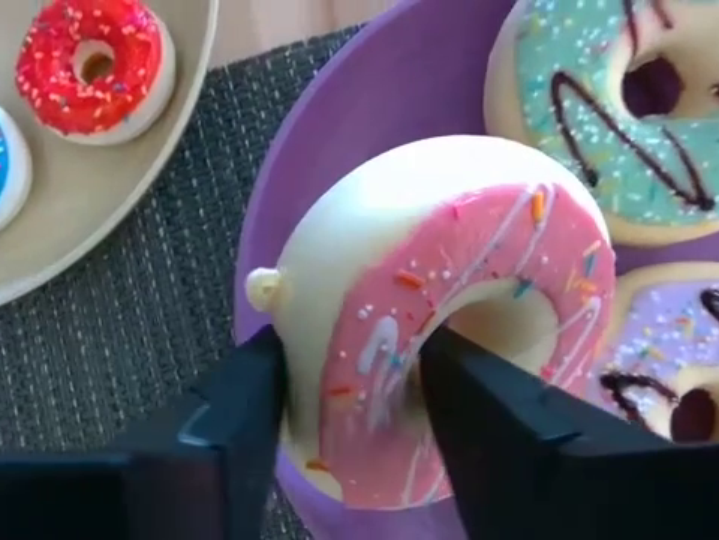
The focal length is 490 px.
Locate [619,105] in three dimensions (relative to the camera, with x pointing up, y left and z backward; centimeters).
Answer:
(4.1, -6.5, -12.9)

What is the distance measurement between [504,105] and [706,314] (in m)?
0.071

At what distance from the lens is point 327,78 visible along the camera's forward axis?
0.142 meters

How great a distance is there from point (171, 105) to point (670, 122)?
0.142 m

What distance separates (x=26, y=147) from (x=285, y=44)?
9.3cm

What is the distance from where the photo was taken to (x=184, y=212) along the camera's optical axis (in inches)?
6.32

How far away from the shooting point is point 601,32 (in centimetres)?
12.7

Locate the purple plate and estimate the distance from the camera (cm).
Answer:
[355, 111], 15.0 cm

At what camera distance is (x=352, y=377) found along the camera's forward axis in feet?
0.285

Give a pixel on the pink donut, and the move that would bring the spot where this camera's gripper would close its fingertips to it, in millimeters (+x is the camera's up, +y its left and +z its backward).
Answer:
[454,306], offset (12, -16, 19)

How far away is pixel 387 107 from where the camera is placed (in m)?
0.154

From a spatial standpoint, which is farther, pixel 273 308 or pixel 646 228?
pixel 646 228

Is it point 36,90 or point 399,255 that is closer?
point 399,255

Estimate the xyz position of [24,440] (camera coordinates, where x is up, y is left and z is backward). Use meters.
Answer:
(-0.057, 0.112, -0.153)

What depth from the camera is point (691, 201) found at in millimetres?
128

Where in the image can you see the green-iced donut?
(632, 111)

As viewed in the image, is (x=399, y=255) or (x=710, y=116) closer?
(x=399, y=255)

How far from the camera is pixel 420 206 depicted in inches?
3.25

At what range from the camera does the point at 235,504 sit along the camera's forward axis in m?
0.060

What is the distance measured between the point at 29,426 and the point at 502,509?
0.155m
